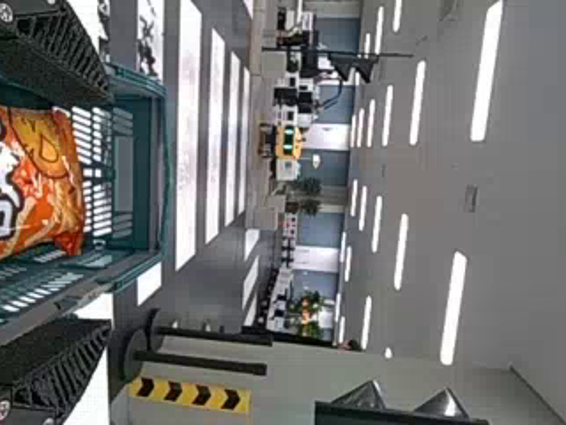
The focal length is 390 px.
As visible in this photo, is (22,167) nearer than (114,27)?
Yes

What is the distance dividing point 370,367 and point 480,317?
52.86 inches

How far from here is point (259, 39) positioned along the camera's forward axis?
606.7 centimetres

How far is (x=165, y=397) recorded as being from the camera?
239.4 centimetres

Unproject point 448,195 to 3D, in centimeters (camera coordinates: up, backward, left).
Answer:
(19.8, -463.7, -192.0)

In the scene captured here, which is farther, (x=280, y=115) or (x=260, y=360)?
(x=280, y=115)

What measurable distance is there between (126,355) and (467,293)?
10.509ft

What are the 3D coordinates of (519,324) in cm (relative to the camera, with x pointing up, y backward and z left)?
(-84.2, -299.9, -175.8)

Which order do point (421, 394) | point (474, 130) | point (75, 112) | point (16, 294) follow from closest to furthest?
point (16, 294), point (75, 112), point (421, 394), point (474, 130)

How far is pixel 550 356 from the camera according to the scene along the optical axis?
262.0 cm

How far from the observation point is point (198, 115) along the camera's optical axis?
11.583ft

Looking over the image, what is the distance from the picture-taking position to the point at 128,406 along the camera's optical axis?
242.8 cm

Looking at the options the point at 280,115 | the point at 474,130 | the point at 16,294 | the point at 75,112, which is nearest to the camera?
the point at 16,294

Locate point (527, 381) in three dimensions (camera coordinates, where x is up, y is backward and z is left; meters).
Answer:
(-1.193, -2.831, -1.719)

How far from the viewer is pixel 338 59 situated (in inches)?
239.21

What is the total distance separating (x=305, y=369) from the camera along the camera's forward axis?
9.209ft

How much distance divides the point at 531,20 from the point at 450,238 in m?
2.25

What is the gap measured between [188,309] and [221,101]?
2325 mm

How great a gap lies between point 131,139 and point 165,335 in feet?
8.82

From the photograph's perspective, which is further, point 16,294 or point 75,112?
point 75,112

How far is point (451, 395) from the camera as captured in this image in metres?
1.86

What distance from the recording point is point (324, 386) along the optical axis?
261.3 centimetres

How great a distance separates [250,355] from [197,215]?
1452 mm
